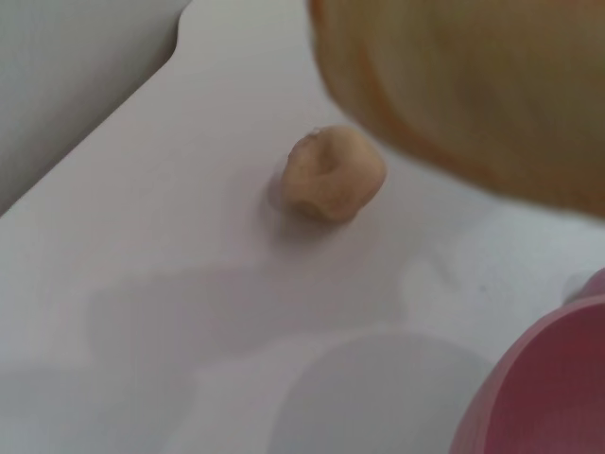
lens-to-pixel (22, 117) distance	35.0 cm
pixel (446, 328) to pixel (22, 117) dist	28.0 cm
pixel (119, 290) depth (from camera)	32.0 cm
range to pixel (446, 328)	32.6 cm
